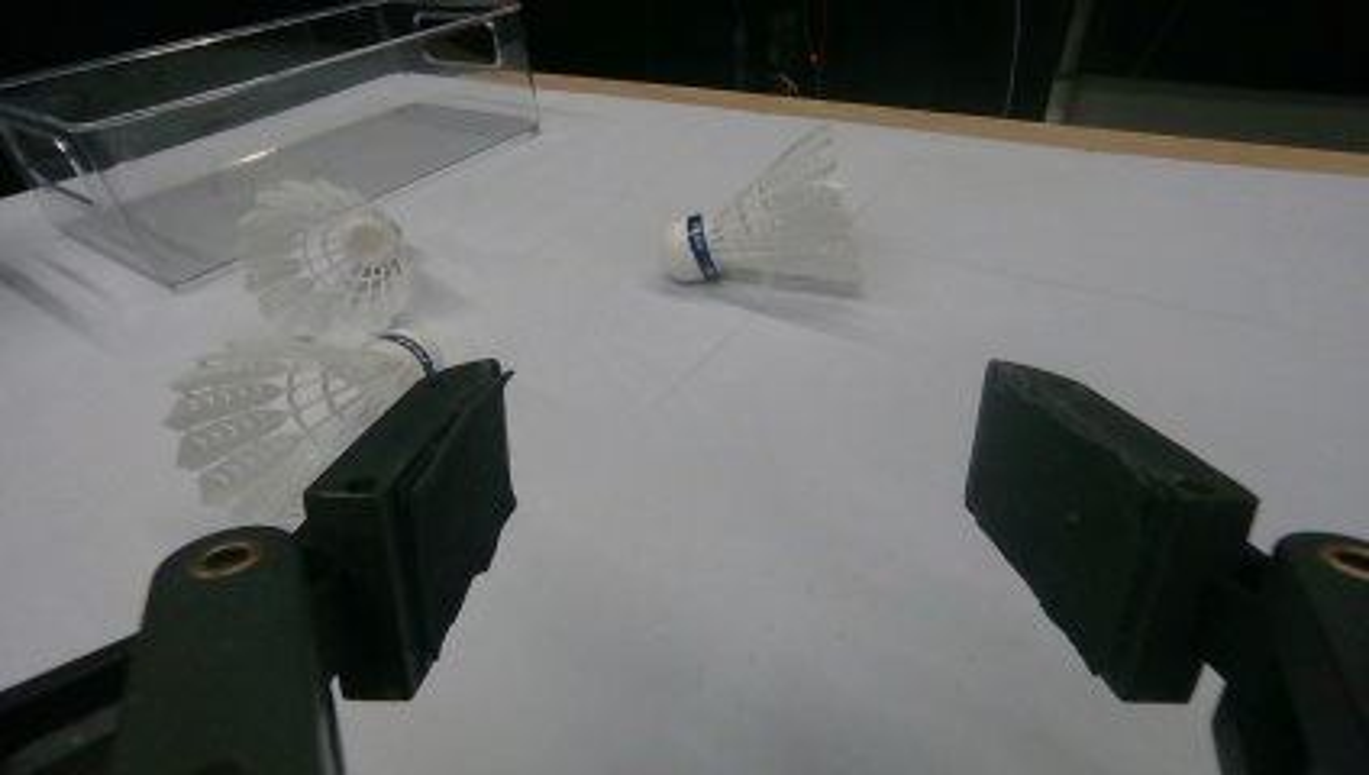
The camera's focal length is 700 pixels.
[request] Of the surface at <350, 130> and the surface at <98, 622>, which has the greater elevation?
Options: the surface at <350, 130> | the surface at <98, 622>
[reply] the surface at <350, 130>
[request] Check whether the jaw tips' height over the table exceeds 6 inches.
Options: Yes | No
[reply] No
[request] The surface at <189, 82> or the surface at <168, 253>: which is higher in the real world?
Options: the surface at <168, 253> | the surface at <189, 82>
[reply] the surface at <189, 82>
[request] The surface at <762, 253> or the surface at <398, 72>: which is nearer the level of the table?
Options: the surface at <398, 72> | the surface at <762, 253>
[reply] the surface at <762, 253>
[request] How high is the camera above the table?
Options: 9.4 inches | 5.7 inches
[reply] 5.7 inches
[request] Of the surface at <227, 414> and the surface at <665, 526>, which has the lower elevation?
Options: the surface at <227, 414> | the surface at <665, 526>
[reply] the surface at <665, 526>
